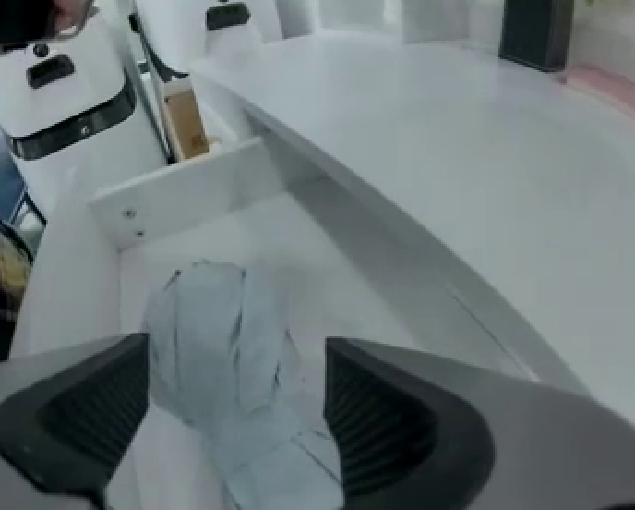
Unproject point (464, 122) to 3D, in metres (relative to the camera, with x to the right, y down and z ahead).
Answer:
(0.128, -0.103, 0.216)

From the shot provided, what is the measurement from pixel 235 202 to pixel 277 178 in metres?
0.062

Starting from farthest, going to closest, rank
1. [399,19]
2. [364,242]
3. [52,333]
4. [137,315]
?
[399,19] → [364,242] → [137,315] → [52,333]

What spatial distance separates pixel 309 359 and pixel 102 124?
1.003m

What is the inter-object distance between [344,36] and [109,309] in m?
0.675

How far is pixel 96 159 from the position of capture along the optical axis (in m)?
0.742

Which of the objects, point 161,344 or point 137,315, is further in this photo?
point 137,315

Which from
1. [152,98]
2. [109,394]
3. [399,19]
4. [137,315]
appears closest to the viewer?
[109,394]

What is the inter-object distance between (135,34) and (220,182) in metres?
1.322

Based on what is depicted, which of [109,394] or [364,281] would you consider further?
[364,281]

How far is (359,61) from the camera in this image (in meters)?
0.352

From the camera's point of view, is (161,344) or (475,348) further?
(475,348)

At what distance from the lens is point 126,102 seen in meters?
0.742

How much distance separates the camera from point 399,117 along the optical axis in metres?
0.223

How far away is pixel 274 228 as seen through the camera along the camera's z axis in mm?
318

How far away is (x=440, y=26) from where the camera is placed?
1.454 feet

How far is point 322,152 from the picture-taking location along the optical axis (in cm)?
18.8

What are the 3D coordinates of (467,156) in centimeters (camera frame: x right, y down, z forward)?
(10.6, -6.3, 18.3)

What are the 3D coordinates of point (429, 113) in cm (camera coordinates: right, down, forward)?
(10.4, -11.8, 22.9)

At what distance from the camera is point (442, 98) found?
0.252 meters

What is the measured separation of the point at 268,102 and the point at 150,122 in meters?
0.982

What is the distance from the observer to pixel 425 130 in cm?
20.7
